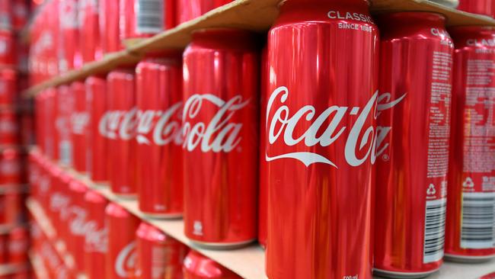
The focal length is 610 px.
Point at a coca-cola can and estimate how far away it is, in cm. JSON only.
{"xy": [220, 137], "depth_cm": 46.5}
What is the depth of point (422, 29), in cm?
39.6
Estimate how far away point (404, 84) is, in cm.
39.9
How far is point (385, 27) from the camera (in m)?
0.408
